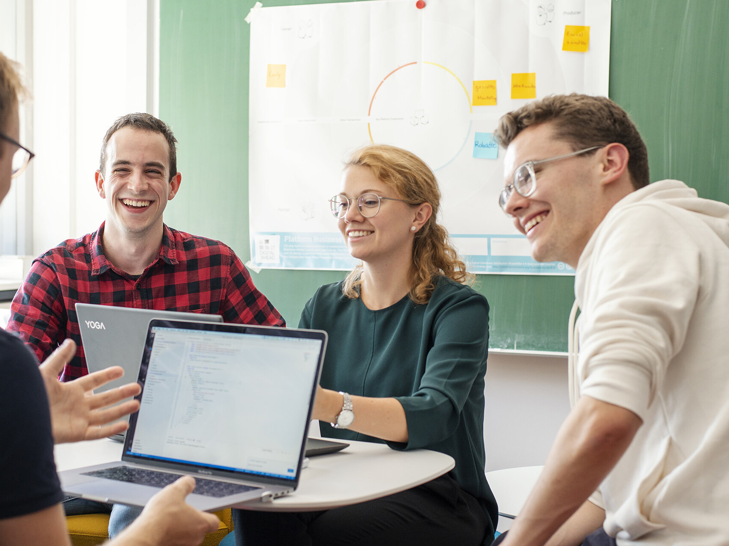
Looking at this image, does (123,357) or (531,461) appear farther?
(531,461)

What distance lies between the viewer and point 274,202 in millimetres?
2712

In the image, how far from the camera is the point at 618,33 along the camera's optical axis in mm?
2300

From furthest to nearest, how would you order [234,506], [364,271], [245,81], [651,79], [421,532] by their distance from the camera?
[245,81], [651,79], [364,271], [421,532], [234,506]

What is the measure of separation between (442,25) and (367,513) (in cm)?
191

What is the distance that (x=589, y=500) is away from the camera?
4.11ft

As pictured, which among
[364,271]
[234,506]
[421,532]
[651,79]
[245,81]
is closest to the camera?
[234,506]

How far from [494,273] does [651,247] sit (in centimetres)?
152

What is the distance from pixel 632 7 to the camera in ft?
7.48

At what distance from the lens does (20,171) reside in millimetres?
869

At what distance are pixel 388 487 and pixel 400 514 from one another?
0.26 metres

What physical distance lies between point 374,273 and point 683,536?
3.66 feet

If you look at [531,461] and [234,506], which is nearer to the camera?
[234,506]

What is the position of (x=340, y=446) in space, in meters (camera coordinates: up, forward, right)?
(-0.39, 1.40, -0.05)

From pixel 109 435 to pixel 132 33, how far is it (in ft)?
7.86

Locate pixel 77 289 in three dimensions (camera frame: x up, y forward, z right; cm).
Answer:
(-5, 194, -90)

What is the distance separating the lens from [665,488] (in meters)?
0.92

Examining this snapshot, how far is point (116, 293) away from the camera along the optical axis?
1998mm

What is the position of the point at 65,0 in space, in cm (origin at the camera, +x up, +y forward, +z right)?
(132, 298, -144)

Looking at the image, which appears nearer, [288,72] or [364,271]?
[364,271]

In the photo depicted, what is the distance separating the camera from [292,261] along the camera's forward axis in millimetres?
2698

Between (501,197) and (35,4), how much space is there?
2757 millimetres

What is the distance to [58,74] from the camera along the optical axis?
3.00m
